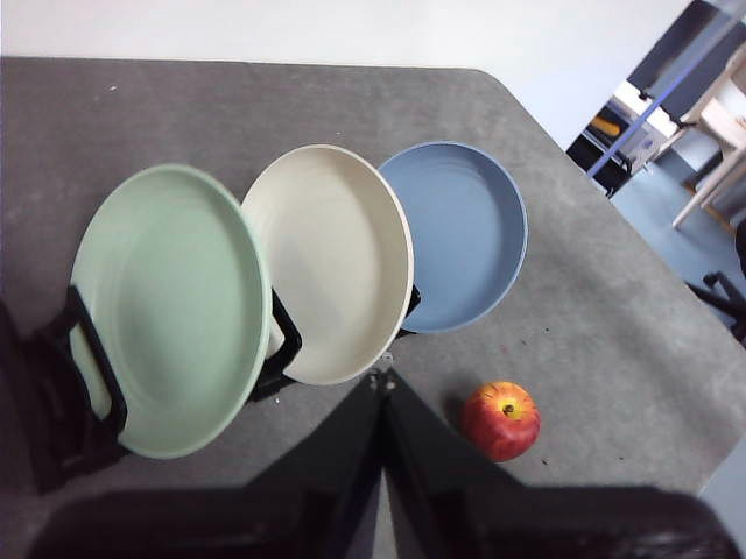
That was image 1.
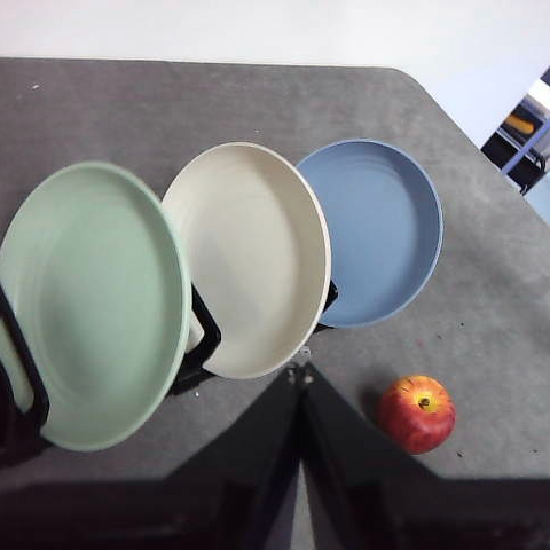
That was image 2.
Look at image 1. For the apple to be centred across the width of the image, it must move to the left.
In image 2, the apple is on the right.
